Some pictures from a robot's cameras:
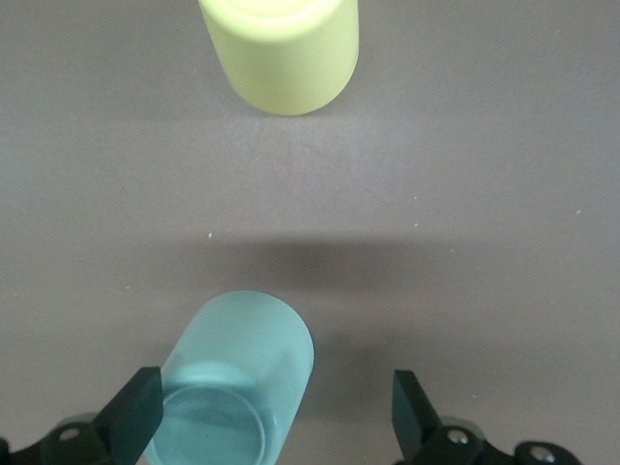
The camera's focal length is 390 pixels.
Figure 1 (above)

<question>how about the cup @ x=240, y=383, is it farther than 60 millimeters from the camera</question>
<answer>yes</answer>
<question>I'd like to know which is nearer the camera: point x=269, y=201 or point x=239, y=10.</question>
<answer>point x=239, y=10</answer>
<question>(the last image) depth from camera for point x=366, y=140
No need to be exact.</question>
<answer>217 millimeters</answer>
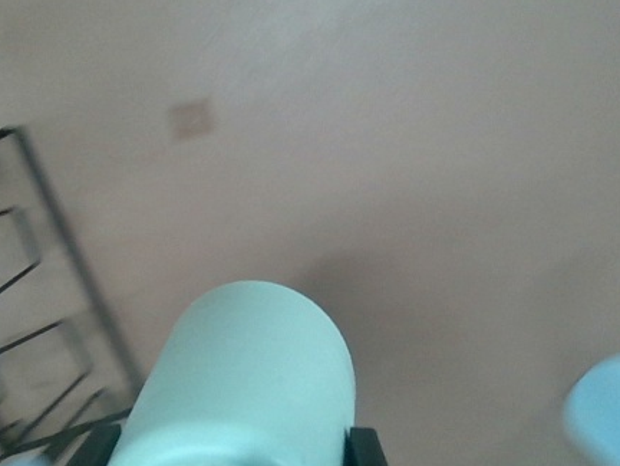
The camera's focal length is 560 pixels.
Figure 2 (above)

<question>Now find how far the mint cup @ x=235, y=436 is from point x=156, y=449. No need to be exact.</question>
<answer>18 millimeters</answer>
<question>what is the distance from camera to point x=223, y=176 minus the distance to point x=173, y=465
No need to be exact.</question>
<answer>265 millimeters</answer>
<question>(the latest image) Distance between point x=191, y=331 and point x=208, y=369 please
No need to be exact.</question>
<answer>30 millimeters</answer>
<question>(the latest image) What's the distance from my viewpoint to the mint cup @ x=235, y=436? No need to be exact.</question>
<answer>121 millimeters</answer>
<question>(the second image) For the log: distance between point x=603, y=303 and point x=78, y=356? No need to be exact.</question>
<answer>383 millimeters</answer>
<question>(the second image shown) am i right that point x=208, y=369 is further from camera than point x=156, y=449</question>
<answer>yes</answer>
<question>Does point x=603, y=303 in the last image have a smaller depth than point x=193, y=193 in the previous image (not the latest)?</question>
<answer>no</answer>
